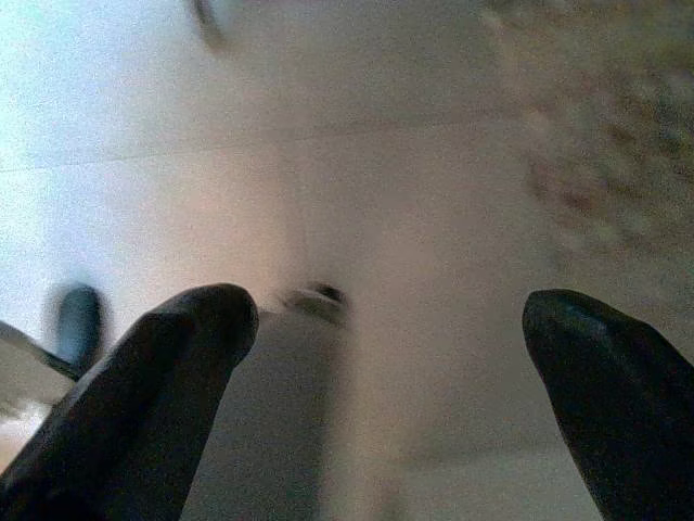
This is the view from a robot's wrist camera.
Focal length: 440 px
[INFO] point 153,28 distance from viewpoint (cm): 59.8
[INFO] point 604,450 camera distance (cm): 7.3
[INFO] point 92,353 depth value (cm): 60.1
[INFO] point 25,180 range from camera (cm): 60.3
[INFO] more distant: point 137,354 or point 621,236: point 621,236
